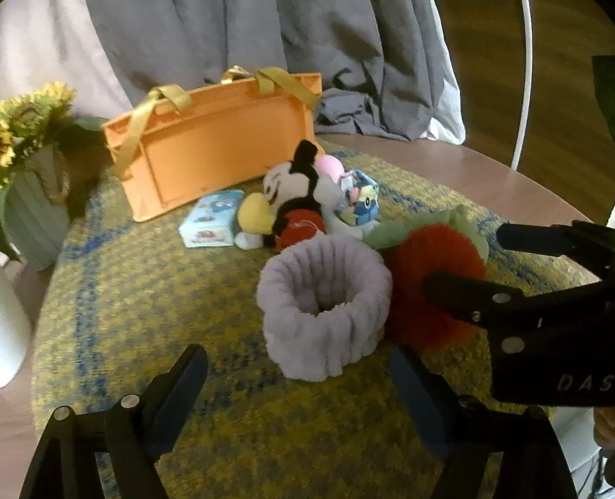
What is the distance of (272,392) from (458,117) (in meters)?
0.651

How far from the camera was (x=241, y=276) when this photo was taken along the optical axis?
21.0 cm

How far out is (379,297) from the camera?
12.5 cm

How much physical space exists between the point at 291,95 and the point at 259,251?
217 millimetres

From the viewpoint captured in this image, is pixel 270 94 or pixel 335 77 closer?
pixel 270 94

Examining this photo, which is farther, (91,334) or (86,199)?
(86,199)

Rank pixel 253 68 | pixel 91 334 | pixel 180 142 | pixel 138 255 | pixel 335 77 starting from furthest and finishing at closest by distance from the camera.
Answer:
pixel 335 77 → pixel 253 68 → pixel 180 142 → pixel 138 255 → pixel 91 334

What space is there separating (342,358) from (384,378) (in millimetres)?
33

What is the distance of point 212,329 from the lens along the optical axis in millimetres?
170

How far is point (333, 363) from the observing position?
0.128 metres

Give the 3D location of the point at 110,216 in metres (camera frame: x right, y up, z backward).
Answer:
(-0.299, 0.059, -0.330)

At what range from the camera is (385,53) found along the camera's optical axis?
0.451 metres

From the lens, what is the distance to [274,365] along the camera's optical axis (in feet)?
0.484

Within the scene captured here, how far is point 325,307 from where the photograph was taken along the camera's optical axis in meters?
0.164

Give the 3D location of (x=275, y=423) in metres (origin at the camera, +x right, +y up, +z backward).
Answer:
(-0.016, -0.091, -0.120)

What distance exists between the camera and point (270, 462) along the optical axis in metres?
0.102

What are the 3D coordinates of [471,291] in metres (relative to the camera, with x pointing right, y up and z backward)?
(0.065, -0.015, -0.092)

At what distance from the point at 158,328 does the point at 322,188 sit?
6.16 inches

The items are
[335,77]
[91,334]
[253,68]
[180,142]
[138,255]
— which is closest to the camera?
[91,334]

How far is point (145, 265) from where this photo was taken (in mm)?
230

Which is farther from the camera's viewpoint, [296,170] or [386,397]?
[296,170]

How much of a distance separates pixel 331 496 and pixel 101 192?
0.520 metres

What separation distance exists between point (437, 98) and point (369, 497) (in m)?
0.667
